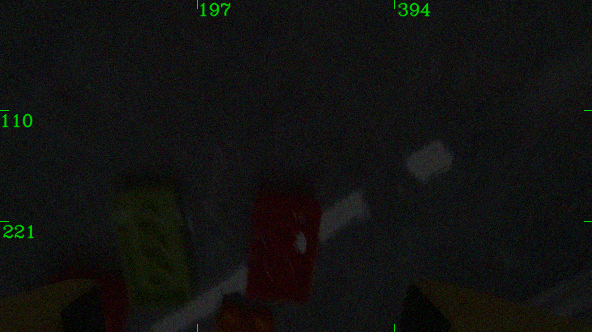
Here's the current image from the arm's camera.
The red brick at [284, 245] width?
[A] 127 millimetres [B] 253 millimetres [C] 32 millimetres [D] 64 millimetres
[C]

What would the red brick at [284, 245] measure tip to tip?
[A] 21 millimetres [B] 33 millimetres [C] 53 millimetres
[C]

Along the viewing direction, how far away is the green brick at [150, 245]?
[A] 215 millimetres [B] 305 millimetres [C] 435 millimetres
[A]

